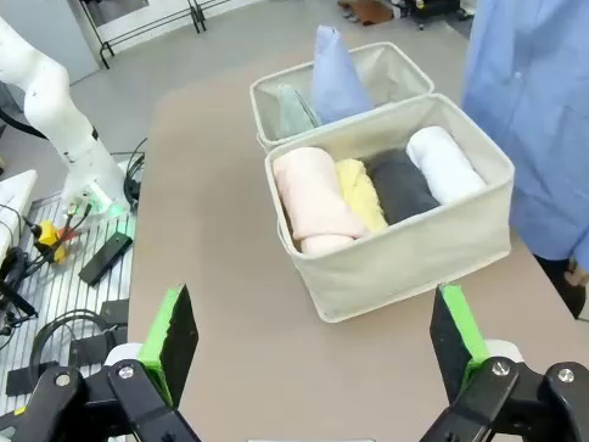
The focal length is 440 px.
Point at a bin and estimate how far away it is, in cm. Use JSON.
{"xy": [398, 263], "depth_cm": 50.4}
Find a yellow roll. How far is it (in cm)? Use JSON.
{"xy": [353, 179], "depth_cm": 62.5}
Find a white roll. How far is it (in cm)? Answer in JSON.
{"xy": [433, 151], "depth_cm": 62.3}
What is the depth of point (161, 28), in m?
4.326
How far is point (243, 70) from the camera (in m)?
1.163
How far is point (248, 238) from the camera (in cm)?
70.9
